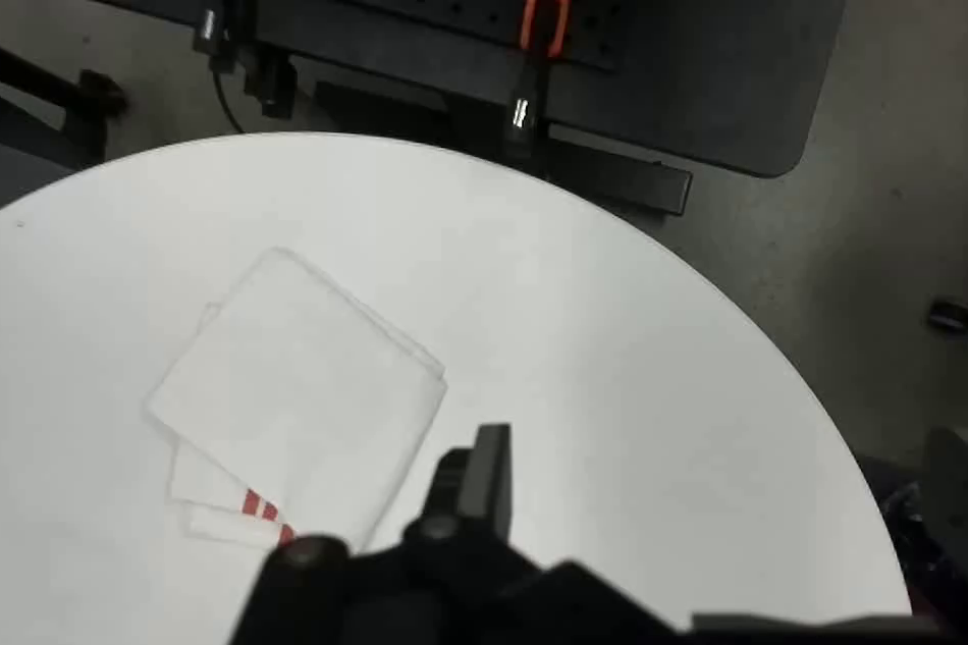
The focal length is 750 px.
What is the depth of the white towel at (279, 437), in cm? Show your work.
Actual size ≈ 20.2 cm
Endpoints: (215, 536), (365, 307)
Size in the image = √((365 − 215)² + (536 − 307)²) = 274 px
Depth = focal length × actual size / size in the image = 750 × 20.2 / 274 = 55.3 cm
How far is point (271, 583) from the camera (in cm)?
10.3
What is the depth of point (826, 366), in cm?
126.9
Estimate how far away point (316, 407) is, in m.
0.539
